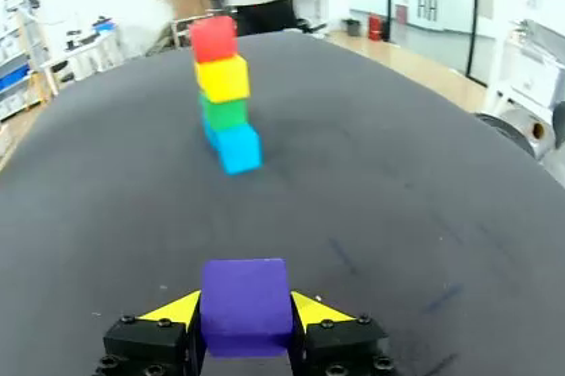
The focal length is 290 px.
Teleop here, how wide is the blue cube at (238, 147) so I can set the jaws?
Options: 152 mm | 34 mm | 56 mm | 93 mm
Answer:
34 mm
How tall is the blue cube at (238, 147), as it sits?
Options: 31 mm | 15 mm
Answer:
31 mm
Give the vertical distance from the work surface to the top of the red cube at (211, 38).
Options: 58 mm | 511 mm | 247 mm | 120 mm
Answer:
120 mm
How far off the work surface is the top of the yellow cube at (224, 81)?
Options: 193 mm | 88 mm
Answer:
88 mm
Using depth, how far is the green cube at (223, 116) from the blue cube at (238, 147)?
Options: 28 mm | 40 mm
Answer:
28 mm
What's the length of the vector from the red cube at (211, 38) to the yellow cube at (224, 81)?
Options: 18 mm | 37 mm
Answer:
37 mm
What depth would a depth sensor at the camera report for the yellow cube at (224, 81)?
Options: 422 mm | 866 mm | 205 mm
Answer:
205 mm
